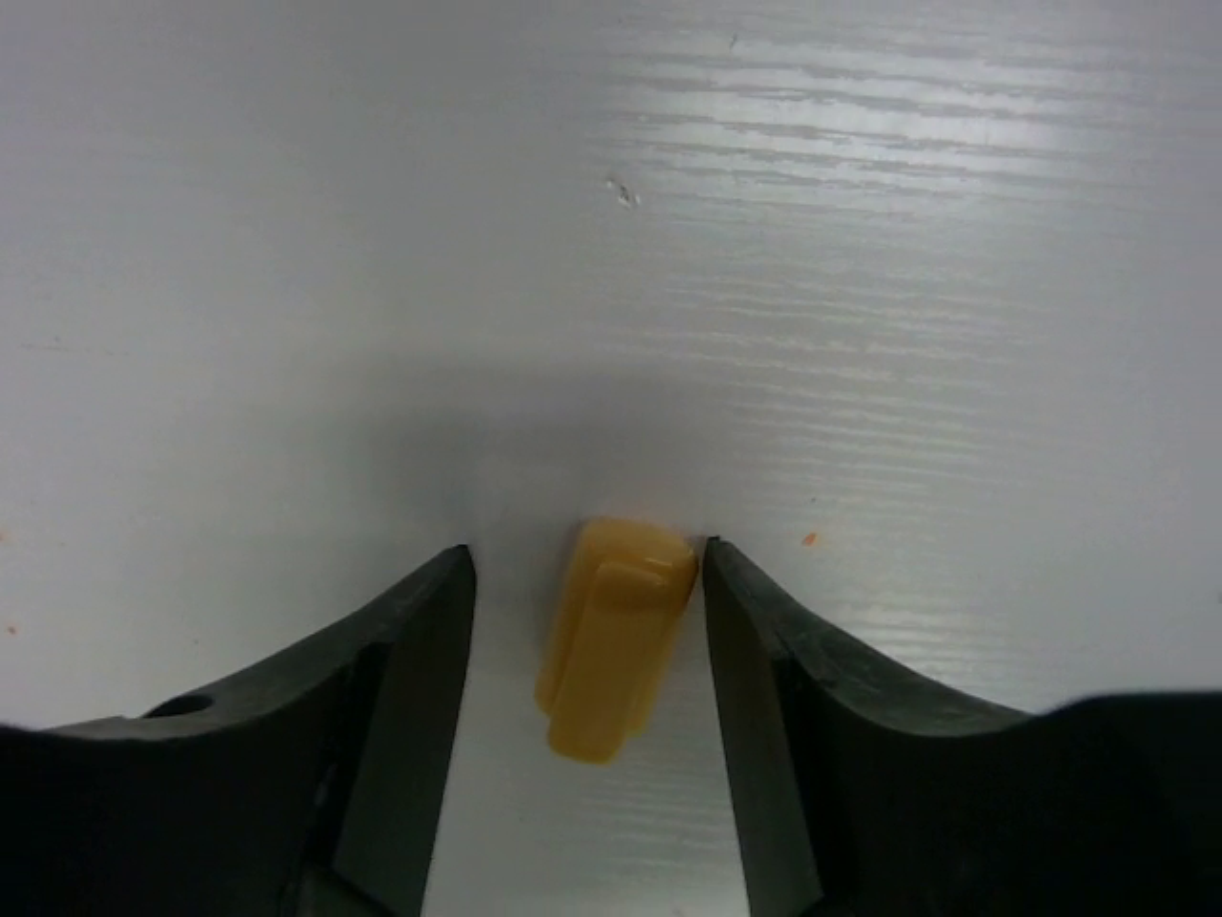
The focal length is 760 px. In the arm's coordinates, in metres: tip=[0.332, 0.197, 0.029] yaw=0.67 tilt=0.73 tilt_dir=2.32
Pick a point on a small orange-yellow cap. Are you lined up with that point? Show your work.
Small orange-yellow cap: pixel (611, 640)
Going straight down, the gripper lands at: (588, 561)
Gap right in the picture ≈ 0.005 m
Gap up in the picture ≈ -0.014 m
Picture right, in the arm's axes = (cos(yaw), sin(yaw)) = (cos(0.67), sin(0.67)) = (0.784, 0.621)
Picture up, in the arm's axes = (-sin(yaw), cos(yaw)) = (-0.621, 0.784)
Move = gap right × picture right + gap up × picture up = 0.005 × (0.784, 0.621) + (-0.014) × (-0.621, 0.784) = (0.013, -0.008) m
New position = tip + move = (0.332, 0.197) + (0.013, -0.008) = (0.345, 0.189) m
Distance to move = √(0.013² + (-0.008)²) = 0.015 m
Lined up (within 0.02 m)? 0.015 < 0.02, so yes
